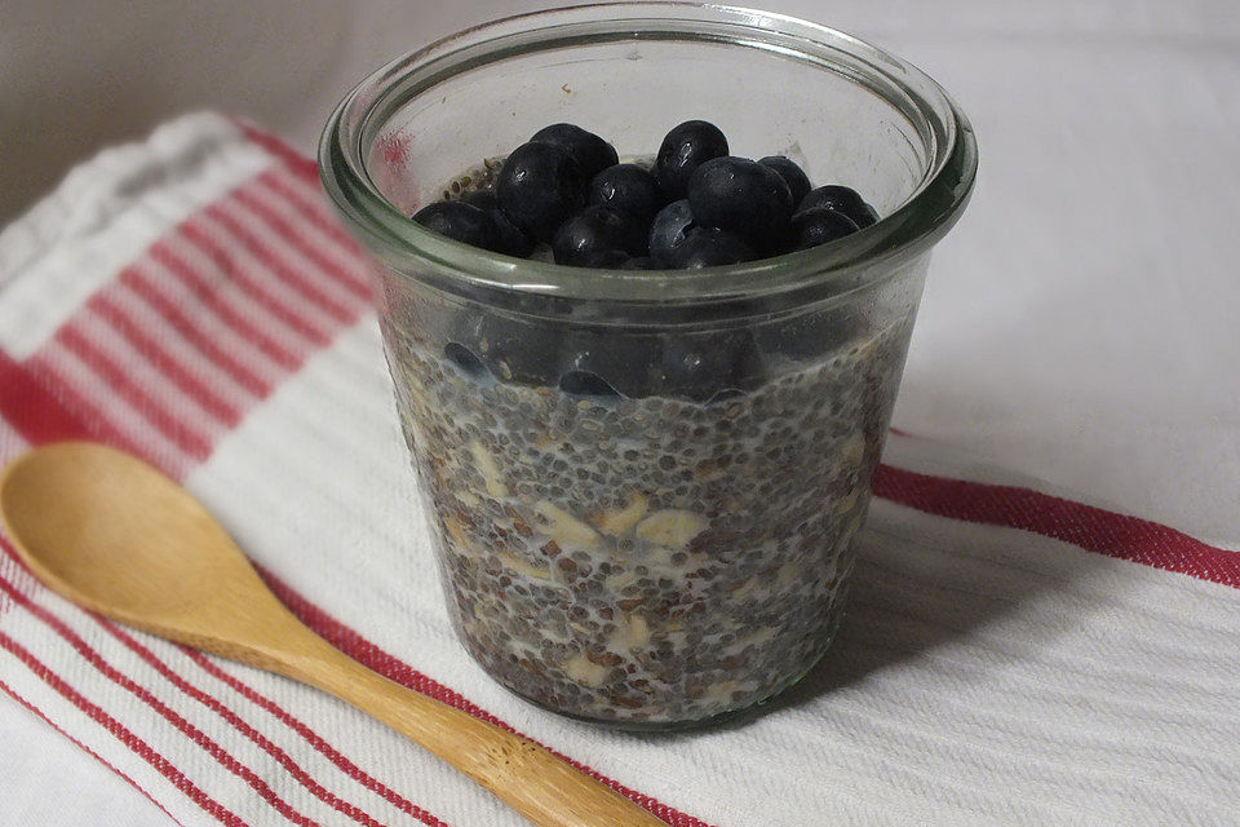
Input: For the spot at (888, 150) and the spot at (304, 526), whose distance to the camera is larger? Answer in JSON.
Output: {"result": "spot at (304, 526)"}
Input: Estimate the camera's range to the chia pudding. (Unit: mm) Answer in JSON.
Output: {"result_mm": 302}
Input: Please give distance of the chia pudding at (647, 521) from the dark blue berry at (742, 199). (Unit: mm) Answer in JSON.
Output: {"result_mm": 49}
Input: how much farther is the spot at (1134, 620) compared to the dark blue berry at (742, 199)
(Unit: mm) Answer in JSON.
Output: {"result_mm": 55}
Input: How far back from the lens is the spot at (1022, 620) in mm? Answer in JSON.
Output: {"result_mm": 358}
